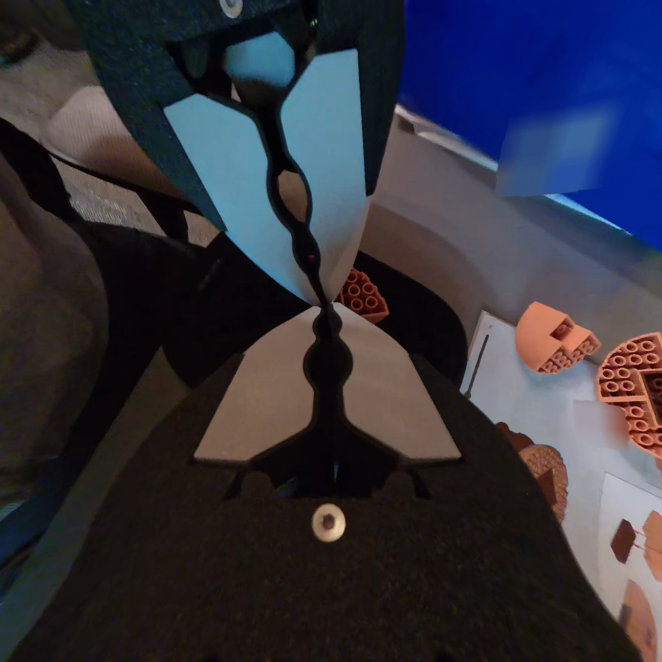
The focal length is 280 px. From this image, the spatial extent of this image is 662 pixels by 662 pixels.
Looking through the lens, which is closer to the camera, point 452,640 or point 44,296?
point 452,640

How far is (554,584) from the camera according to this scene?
45 mm

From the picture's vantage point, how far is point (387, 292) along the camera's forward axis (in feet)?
0.600

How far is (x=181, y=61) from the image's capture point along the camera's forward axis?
84mm

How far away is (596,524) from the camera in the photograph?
17.9 cm

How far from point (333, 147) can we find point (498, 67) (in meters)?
0.162

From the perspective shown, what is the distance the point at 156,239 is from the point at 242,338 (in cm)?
23.2

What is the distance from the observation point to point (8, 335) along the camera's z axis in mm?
135

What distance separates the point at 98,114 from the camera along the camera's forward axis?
27.1 centimetres

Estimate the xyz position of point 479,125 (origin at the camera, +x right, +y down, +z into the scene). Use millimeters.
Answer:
(111, -154, 208)

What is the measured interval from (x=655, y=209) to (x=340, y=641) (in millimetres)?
309

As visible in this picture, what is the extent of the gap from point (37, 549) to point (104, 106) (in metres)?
0.363

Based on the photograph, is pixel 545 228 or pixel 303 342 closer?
pixel 303 342

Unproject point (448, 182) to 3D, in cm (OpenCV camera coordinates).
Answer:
(9.5, -12.0, 22.4)

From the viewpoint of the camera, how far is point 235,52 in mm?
91

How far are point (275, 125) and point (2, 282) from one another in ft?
0.498

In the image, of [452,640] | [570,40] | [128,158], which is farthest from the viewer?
[128,158]

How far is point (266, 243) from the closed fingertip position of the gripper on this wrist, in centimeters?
4.6

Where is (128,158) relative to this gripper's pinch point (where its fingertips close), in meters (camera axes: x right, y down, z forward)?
(-0.194, -0.156, 0.125)

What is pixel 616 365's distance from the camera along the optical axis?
183mm

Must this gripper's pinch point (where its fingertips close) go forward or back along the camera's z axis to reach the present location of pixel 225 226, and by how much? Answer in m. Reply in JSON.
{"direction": "back", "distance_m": 0.033}

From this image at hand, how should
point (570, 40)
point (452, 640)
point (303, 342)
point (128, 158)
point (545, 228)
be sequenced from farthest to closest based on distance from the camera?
point (128, 158) > point (545, 228) > point (570, 40) > point (303, 342) > point (452, 640)

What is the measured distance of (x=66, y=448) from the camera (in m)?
0.179

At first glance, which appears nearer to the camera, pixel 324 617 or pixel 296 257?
pixel 324 617

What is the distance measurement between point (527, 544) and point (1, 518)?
0.266 meters

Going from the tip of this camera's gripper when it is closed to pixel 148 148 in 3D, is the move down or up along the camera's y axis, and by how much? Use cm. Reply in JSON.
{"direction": "up", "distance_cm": 5.0}

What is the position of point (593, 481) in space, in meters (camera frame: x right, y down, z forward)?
(0.175, 0.101, 0.185)
